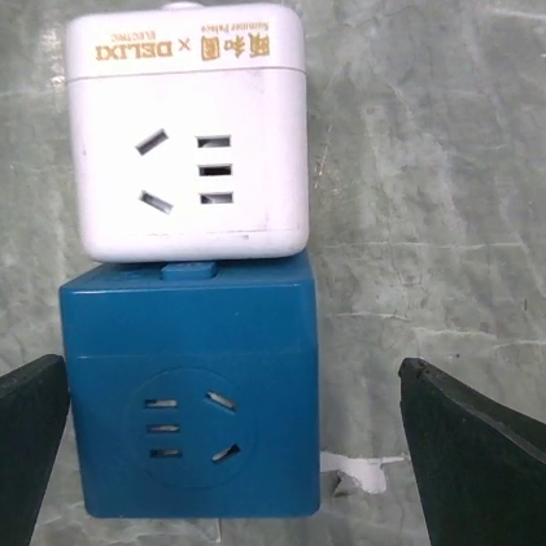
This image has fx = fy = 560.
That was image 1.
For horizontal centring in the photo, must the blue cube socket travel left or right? right
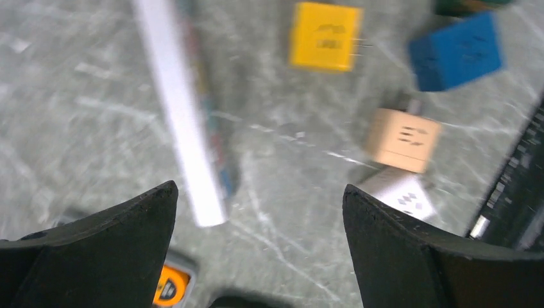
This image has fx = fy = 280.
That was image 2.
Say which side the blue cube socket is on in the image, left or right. right
